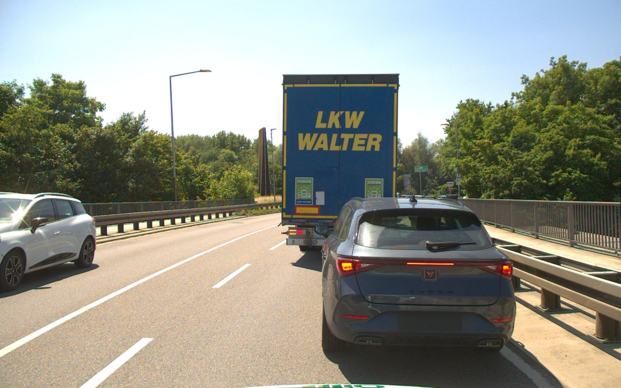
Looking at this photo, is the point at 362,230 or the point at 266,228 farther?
the point at 266,228

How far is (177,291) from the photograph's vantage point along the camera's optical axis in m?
8.19

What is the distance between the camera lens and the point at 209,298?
763cm

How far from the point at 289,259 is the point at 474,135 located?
1808 inches

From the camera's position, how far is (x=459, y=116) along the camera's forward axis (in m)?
59.9

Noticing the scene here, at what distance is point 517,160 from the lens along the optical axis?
42.0 metres

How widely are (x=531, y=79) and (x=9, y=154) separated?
59.9 meters

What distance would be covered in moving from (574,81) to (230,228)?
53668mm

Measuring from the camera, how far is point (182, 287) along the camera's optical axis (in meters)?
8.40

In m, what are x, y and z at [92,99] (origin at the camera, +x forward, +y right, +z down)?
(34.46, -14.73, -5.75)

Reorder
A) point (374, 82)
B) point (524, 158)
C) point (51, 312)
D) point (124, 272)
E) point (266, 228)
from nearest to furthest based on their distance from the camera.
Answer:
point (51, 312)
point (124, 272)
point (374, 82)
point (266, 228)
point (524, 158)

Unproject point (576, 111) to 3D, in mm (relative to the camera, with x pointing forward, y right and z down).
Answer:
(50635, 25295, -7382)

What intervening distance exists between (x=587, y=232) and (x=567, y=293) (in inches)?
271

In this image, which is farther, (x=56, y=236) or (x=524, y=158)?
(x=524, y=158)

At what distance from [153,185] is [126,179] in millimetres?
3775

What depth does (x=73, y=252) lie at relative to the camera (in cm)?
1018

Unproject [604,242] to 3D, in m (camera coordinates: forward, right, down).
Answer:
(10.48, 5.79, 1.00)

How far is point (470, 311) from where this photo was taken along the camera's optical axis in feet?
13.5

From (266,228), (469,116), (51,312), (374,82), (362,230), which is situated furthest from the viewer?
(469,116)

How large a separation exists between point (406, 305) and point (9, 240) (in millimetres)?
6692

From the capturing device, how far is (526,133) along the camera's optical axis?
47844mm

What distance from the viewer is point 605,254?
10160 mm

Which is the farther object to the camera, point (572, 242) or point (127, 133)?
point (127, 133)
